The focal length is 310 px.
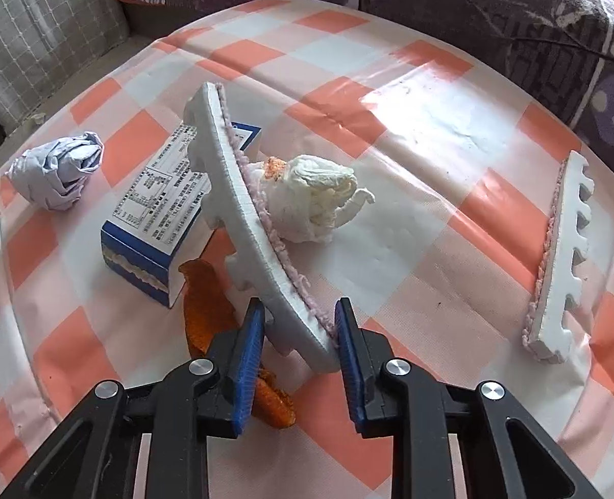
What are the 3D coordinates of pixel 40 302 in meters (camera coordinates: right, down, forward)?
(-0.172, 0.037, 0.147)

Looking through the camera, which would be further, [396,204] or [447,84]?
[447,84]

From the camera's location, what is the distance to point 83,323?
141 millimetres

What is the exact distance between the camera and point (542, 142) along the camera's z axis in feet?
0.543

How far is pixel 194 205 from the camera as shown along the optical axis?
0.143 meters

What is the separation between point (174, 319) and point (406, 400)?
0.372ft

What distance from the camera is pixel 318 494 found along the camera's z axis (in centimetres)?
10.2

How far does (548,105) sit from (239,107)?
0.874 ft

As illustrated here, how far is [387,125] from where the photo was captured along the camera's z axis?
16.7 cm

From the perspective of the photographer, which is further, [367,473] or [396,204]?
[396,204]

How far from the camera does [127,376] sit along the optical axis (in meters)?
0.129

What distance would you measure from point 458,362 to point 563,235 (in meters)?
0.083

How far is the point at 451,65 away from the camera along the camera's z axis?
204 mm

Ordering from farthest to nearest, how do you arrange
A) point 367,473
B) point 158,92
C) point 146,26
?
point 146,26
point 158,92
point 367,473

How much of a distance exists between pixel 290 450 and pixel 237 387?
0.206 ft

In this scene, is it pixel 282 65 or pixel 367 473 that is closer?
pixel 367 473

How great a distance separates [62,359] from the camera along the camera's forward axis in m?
0.132

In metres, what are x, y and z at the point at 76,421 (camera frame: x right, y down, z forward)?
(-0.056, 0.043, 0.053)

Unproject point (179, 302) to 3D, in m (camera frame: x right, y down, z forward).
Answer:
(-0.062, 0.026, 0.144)

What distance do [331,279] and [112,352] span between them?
0.391ft

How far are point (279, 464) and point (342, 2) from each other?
41.9cm

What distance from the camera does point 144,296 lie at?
146 mm

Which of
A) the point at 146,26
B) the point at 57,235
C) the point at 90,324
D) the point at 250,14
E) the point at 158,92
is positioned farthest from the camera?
the point at 146,26
